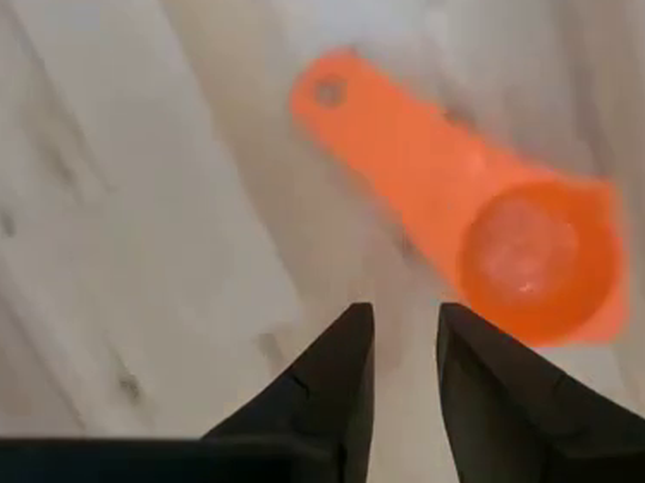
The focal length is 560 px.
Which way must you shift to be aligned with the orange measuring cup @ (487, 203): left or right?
Right.

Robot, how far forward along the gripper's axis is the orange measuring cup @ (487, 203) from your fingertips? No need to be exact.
About 0.09 m.

